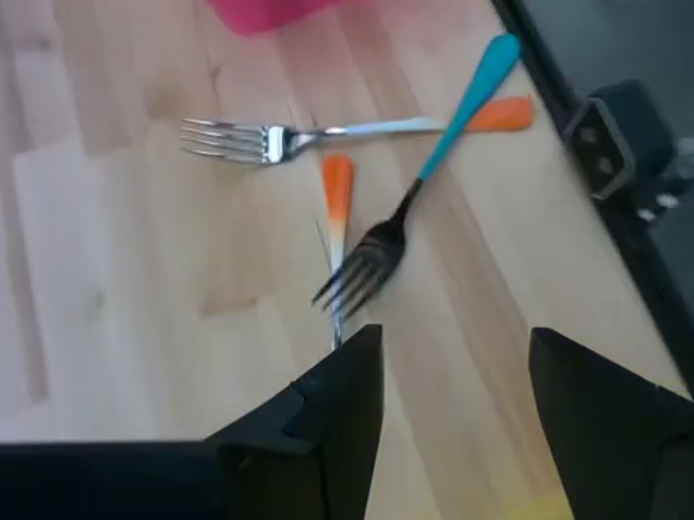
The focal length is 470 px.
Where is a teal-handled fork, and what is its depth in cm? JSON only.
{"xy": [365, 272], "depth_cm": 26.3}
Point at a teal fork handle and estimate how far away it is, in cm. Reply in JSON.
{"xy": [500, 55], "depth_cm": 28.5}
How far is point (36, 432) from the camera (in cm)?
24.8
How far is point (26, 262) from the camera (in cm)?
27.3
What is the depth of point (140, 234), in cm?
27.5
